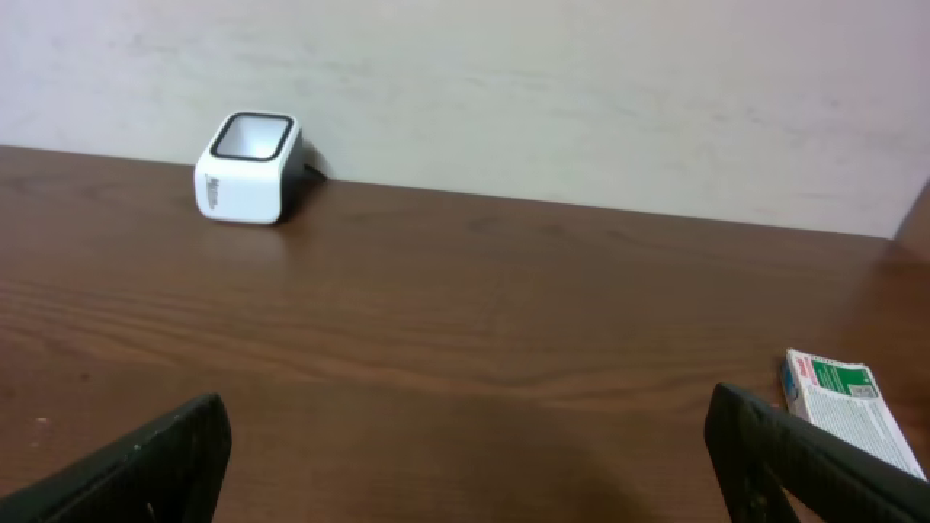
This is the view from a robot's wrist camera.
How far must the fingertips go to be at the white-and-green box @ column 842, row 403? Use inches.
14.3 inches

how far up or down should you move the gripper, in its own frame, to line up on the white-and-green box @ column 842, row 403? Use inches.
down 6.2 inches

